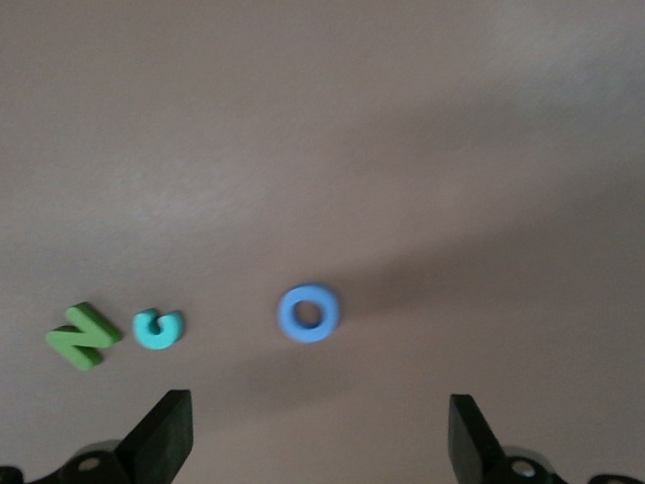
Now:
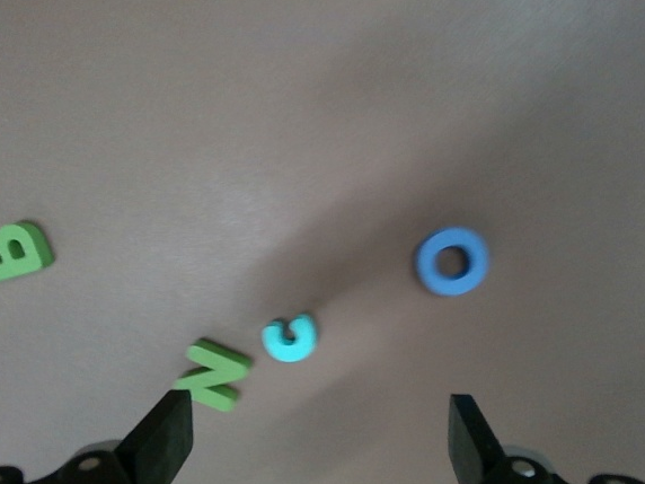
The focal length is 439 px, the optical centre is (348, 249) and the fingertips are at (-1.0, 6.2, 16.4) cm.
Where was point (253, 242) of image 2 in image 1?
[152, 239]
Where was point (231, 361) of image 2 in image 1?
[101, 331]
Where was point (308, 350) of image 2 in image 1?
[169, 344]
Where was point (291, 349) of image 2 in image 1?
[155, 338]
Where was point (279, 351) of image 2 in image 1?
[144, 336]
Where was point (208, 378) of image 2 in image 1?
[77, 338]
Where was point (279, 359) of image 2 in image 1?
[141, 343]
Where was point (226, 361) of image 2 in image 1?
[96, 329]
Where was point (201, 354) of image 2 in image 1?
[77, 316]
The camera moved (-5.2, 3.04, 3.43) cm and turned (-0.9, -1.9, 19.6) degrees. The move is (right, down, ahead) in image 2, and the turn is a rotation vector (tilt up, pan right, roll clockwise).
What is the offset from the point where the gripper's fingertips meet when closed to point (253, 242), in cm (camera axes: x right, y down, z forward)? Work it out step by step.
Same point in image 1: (152, 239)
Lens distortion: small
With the camera's turn undone = (152, 239) rotated by (0.9, 1.9, -19.6) degrees = (176, 295)
Shift in x = 176 - 253 = -77 px
Pixels from centre = 176 - 348 = -172 px
Depth = (focal length * move right - pixels from centre * move ahead) / shift = (439 * (-5.2) - (-172) * 3.43) / (-77) = (-2282.8 - (-589.96)) / (-77) = -1692.84 / (-77) = 22.0 cm
Right of the camera = (x - centre x) * depth / focal length = (253 - 348) * 22.0 / 439 = -4.8 cm
Down from the camera = (y - centre y) * depth / focal length = (242 - 249) * 22.0 / 439 = -0.4 cm
From the fingertips = (right, down, depth) - fingertips = (-4.8, -0.4, 22.0) - (-1.0, 6.2, 16.4) = (-3.8, -6.6, 5.6) cm
Between the fingers? no
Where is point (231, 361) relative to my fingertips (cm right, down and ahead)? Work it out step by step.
Same point in image 1: (101, 331)
Lens distortion: small
With the camera's turn undone = (101, 331) rotated by (0.9, 1.9, -19.6) degrees = (160, 397)
Shift in x = 160 - 231 = -71 px
Pixels from centre = 160 - 348 = -188 px
Depth = (focal length * move right - pixels from centre * move ahead) / shift = (439 * (-5.2) - (-188) * 3.43) / (-71) = (-2282.8 - (-644.84)) / (-71) = -1637.96 / (-71) = 23.1 cm
Right of the camera = (x - centre x) * depth / focal length = (231 - 348) * 23.1 / 439 = -6.2 cm
Down from the camera = (y - centre y) * depth / focal length = (361 - 249) * 23.1 / 439 = 5.9 cm
From the fingertips = (right, down, depth) - fingertips = (-6.2, 5.9, 23.1) - (-1.0, 6.2, 16.4) = (-5.2, -0.3, 6.7) cm
Between the fingers? no
